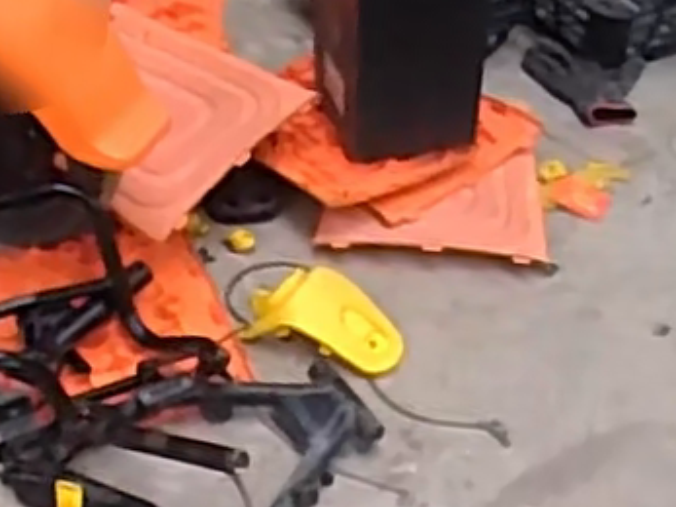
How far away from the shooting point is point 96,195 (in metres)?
1.303

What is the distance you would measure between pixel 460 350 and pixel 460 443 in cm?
14.0

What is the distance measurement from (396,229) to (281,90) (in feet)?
0.761

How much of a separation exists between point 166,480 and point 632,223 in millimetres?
643

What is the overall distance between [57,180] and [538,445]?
22.07 inches

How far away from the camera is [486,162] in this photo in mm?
1487

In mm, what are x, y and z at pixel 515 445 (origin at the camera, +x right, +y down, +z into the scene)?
(178, 193, 1228)

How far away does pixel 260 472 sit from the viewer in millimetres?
1194

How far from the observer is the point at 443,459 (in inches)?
47.24

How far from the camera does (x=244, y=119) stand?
146.0 centimetres

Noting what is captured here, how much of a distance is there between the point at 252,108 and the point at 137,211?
0.196 m

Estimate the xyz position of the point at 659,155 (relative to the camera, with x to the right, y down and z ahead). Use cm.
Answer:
(42.0, -12.8, 159.9)

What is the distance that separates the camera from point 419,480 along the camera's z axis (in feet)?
3.860

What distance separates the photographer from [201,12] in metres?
1.660

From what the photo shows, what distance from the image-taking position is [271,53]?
181.1 centimetres

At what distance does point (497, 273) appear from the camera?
1.412m

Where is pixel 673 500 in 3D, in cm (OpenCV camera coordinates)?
(32.4, 23.8, 117.4)

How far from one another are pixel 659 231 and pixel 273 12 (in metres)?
0.701
